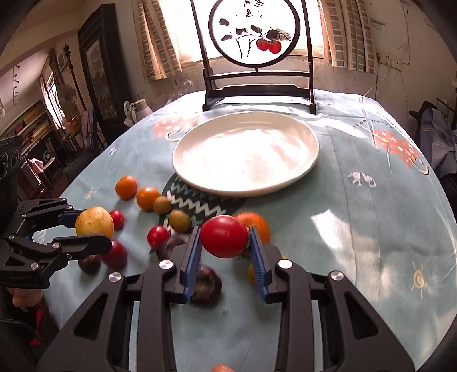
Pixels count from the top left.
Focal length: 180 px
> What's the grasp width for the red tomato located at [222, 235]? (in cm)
3.0 centimetres
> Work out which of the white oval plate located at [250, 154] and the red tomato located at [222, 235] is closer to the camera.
The red tomato
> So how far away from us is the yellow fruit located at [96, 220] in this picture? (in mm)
115 millimetres
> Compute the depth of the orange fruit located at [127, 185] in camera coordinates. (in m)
0.275 metres
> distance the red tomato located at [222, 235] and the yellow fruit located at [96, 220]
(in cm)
10.7 centimetres
